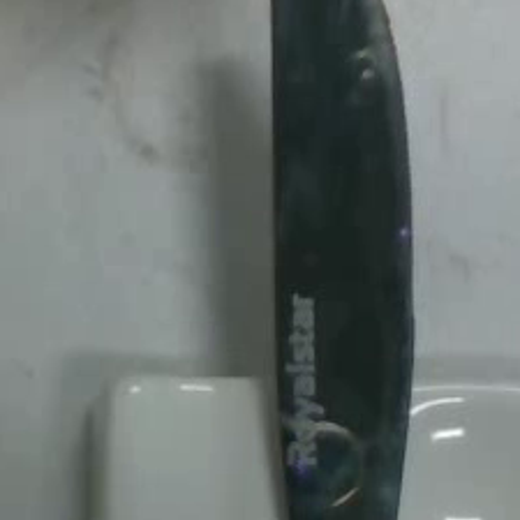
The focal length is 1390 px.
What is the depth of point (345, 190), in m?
0.183
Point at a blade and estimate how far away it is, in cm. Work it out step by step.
Pixel: (343, 202)
Endpoints: (283, 427), (405, 424)
Apparent size = √((405 - 283)² + (427 - 424)²) = 122 px
Actual size ≈ 1.6 cm
Depth = focal length · actual size / apparent size = 1390 · 1.6 / 122 = 18.2 cm
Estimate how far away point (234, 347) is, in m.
0.207
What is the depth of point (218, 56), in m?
0.213
